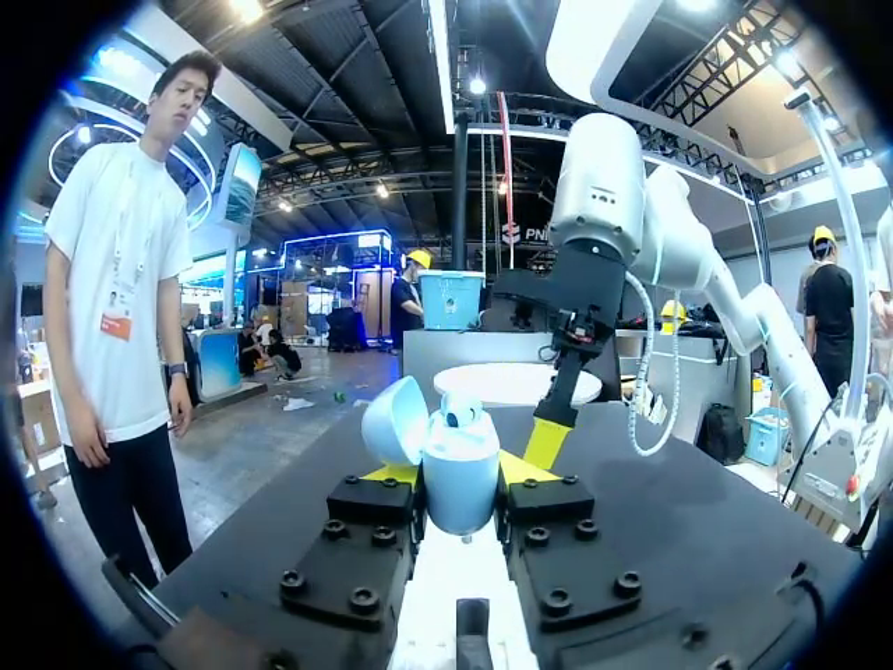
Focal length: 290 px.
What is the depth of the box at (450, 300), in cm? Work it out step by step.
Actual span ≈ 30.2 cm
Endpoints: (423, 300), (479, 300)
Span in the image = 479 − 423 = 56 px
Depth = focal length × actual span ÷ span in the image = 290 × 30.2 ÷ 56 = 156.4 cm
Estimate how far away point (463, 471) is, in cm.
8.5
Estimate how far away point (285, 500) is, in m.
0.268
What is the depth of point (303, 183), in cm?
485.8
